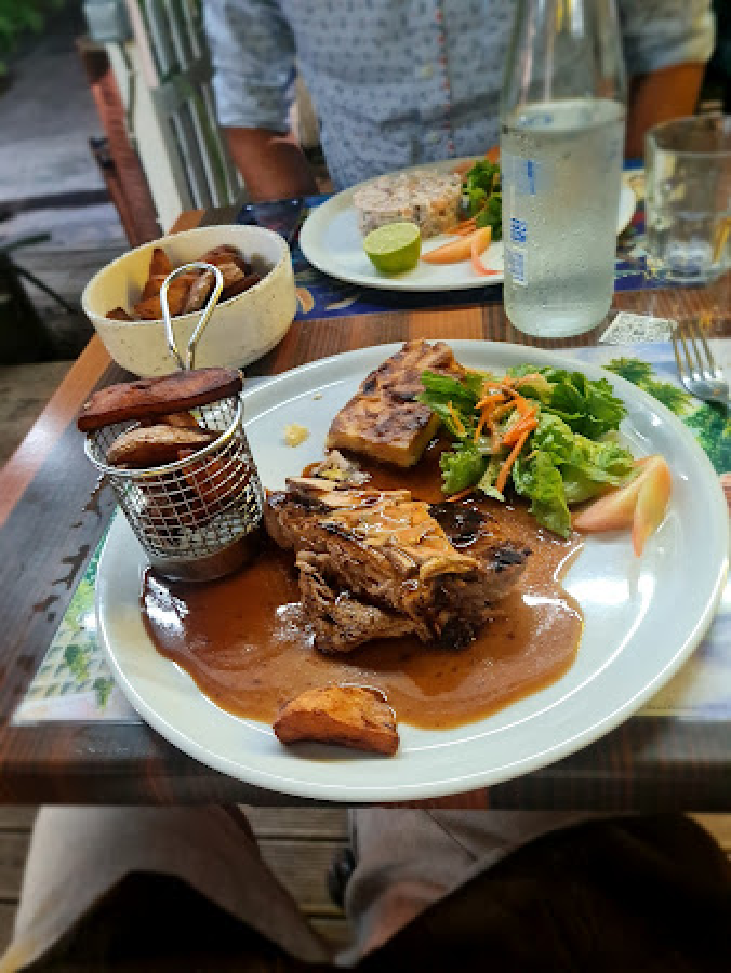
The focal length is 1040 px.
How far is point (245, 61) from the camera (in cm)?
107.8
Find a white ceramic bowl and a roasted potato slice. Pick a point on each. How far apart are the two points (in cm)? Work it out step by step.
White ceramic bowl: at (228, 318), depth ≈ 65.0 cm
Roasted potato slice: at (158, 396), depth ≈ 52.6 cm
Difference in the image plane ≈ 6.2 cm
Depth difference = 65.0 - 52.6 = 12.4 cm
Distance = √(difference in the image plane² + depth difference²) = √(6.2² + 12.4²) = 13.9 cm
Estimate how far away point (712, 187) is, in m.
0.746
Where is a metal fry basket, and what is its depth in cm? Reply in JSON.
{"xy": [191, 487], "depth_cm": 51.6}
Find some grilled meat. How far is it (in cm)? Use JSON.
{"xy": [386, 567], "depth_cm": 49.0}
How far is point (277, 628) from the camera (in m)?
0.507
